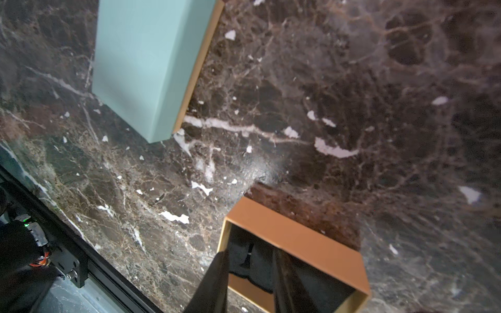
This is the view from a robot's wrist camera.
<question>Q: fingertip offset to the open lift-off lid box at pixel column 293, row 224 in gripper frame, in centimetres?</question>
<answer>right: 2.7 cm, up: 0.8 cm, forward: 1.7 cm</answer>
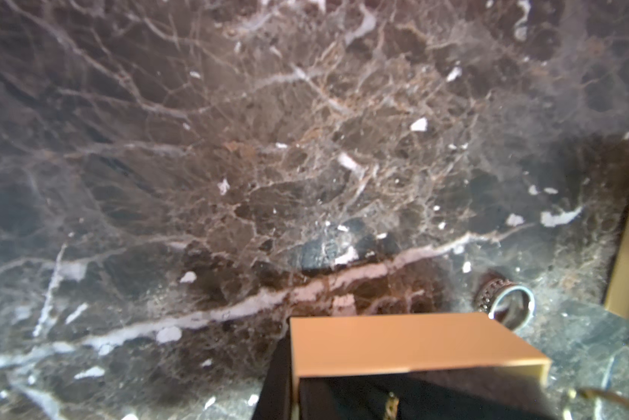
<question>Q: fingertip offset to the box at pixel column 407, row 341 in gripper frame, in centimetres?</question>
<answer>right: 3.7 cm, up: 1.5 cm, back: 0.7 cm</answer>
